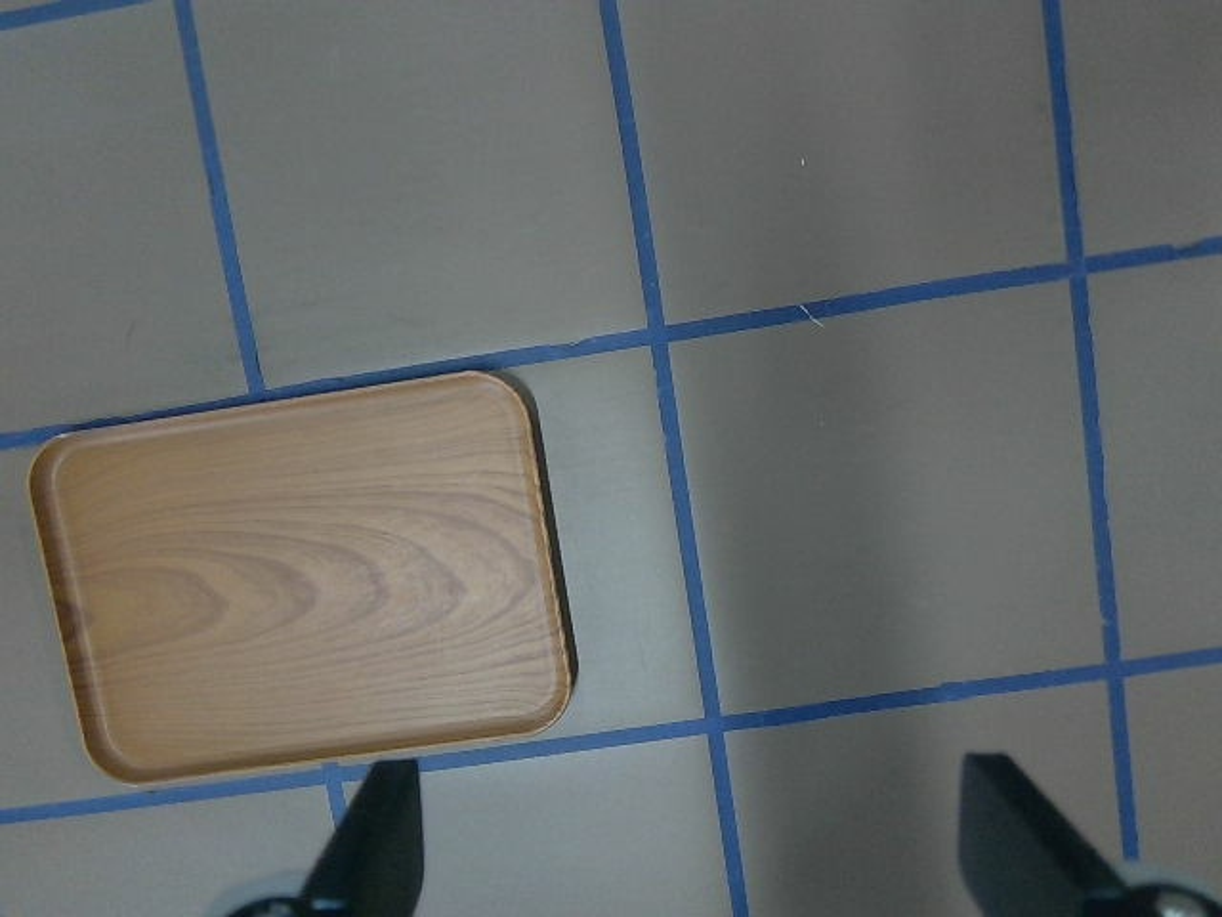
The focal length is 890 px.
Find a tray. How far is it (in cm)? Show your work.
Position in the image: (312, 577)
Edges: (58, 621), (550, 545)
Apparent size = sqrt((550 - 58)^2 + (621 - 545)^2) = 498 px
Physical size: about 31.2 cm
Depth = focal length * physical size / apparent size = 890 * 31.2 / 498 = 55.8 cm
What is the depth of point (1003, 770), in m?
0.137
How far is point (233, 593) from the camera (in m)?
0.546
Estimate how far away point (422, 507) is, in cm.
53.5
